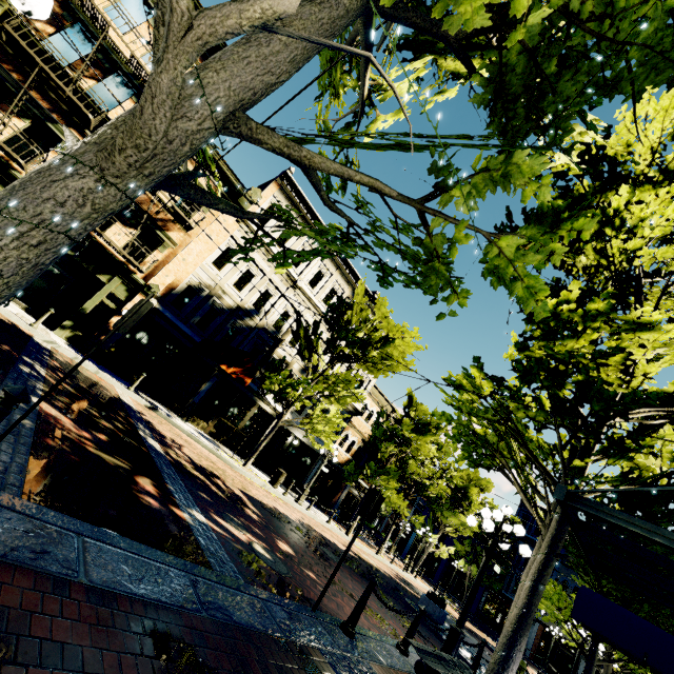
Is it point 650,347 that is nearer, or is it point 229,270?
point 650,347

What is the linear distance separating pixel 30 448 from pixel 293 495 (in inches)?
730

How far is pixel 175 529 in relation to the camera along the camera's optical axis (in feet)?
16.3

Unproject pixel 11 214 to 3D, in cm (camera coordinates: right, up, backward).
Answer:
(-131, 49, -136)

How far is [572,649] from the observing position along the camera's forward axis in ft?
106

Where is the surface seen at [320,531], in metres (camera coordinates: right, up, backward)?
(-0.76, -8.99, -15.59)

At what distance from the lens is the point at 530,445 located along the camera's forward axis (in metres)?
8.18

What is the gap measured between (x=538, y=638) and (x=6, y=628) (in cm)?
4812

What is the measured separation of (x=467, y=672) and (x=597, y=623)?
9.73m

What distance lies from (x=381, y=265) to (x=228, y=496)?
28.1 feet

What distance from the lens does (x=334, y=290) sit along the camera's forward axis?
23.6m

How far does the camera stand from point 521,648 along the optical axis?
7.07m

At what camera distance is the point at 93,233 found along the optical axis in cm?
1441

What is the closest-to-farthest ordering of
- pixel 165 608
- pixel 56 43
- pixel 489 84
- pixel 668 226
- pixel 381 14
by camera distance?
pixel 381 14, pixel 489 84, pixel 165 608, pixel 668 226, pixel 56 43

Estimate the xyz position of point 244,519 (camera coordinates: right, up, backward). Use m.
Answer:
(-2.25, -4.47, -8.24)

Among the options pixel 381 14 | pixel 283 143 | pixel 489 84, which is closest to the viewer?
pixel 283 143

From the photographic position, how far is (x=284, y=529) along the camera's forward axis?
10.5 m

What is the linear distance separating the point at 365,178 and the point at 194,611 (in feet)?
13.3

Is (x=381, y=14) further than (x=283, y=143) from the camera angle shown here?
Yes

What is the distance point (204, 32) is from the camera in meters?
1.10

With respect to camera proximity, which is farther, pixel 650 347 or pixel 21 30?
pixel 21 30

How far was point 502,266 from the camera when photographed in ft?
7.91

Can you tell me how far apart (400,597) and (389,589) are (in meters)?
0.60
